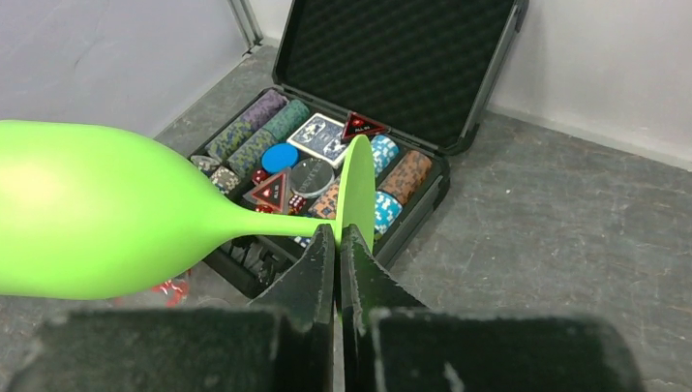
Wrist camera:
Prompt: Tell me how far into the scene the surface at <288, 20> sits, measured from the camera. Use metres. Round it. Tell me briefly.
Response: The distance between the lens and the surface at <288, 20> is 0.63 m.

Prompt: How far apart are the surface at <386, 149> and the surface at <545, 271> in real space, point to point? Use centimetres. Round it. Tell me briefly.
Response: Between the surface at <386, 149> and the surface at <545, 271>, the distance is 23 cm.

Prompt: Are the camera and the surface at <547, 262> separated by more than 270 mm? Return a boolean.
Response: true

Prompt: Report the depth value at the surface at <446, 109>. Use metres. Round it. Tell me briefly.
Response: Seen from the camera, the surface at <446, 109> lies at a depth of 0.53 m.

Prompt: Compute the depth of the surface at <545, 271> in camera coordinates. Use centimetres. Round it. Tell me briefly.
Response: The surface at <545, 271> has a depth from the camera of 46 cm.

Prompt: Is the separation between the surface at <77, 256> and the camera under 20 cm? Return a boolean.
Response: true

